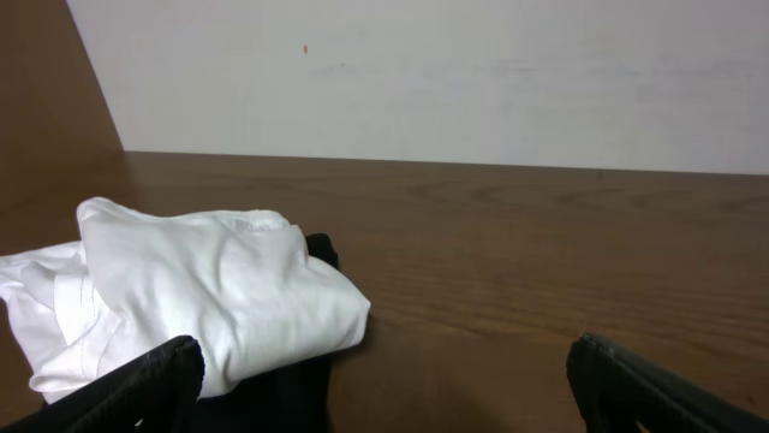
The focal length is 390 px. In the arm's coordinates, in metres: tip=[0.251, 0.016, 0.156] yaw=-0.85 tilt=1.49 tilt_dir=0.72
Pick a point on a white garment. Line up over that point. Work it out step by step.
White garment: pixel (209, 276)
Where the gripper would land: below the image
Error right in the image ≈ -0.107 m
Error up in the image ≈ 0.121 m
Image right, in the arm's axes = (cos(yaw), sin(yaw)) = (cos(-0.85), sin(-0.85)) = (0.660, -0.751)
Image up, in the arm's axes = (-sin(yaw), cos(yaw)) = (0.751, 0.660)
Move = error right · image right + error up · image up = -0.107 · (0.660, -0.751) + 0.121 · (0.751, 0.660) = (0.020, 0.160) m
Target = tip + move = (0.251, 0.016) + (0.020, 0.160) = (0.271, 0.176) m
Distance to move = √(0.020² + 0.160²) = 0.161 m
Lined up before moving (within 0.02 m)? 0.161 ≥ 0.02, so no
